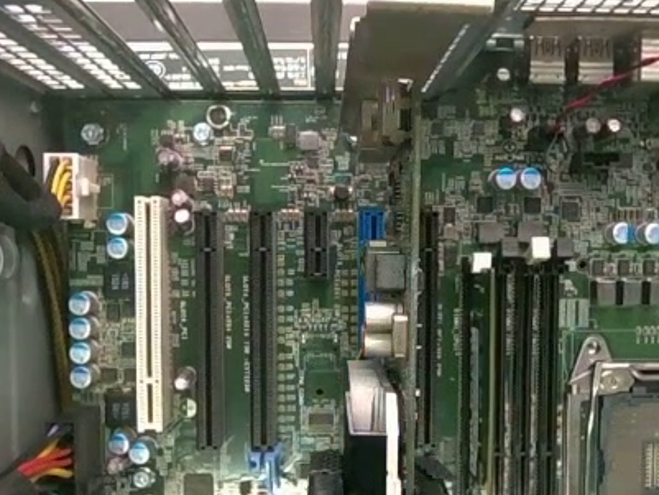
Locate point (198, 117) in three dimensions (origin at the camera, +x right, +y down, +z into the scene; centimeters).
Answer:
(-5.0, -4.9, 25.0)

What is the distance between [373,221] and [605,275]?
0.094m

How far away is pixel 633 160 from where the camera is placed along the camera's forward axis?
0.250m

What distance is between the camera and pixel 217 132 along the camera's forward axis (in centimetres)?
25.0

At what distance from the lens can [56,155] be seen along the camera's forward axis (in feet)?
0.740

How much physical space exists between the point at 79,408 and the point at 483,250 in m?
0.165

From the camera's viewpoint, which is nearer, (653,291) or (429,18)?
(429,18)

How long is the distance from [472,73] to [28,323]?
0.613 ft

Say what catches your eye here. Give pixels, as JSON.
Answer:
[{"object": "gpu", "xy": [370, 431]}]

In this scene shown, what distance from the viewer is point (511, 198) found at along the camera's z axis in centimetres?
25.0

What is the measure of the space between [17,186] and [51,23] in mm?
60

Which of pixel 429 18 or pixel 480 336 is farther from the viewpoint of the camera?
pixel 480 336

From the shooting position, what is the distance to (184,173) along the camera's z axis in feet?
0.818

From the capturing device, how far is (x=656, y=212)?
250mm

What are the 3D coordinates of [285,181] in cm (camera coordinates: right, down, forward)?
(-1.7, -2.5, 25.0)

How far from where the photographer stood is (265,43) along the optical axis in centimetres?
18.8

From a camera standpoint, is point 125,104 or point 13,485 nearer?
point 13,485

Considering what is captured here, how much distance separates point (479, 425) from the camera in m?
0.248
